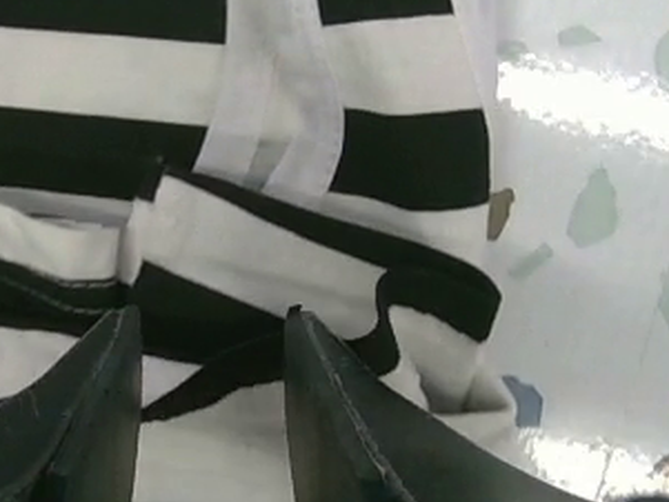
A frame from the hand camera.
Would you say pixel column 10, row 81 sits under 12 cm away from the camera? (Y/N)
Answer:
N.
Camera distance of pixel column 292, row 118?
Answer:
Looking through the camera, pixel column 292, row 118 is about 19.9 cm away.
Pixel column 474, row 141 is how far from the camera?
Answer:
The distance from the camera to pixel column 474, row 141 is 18.0 cm.
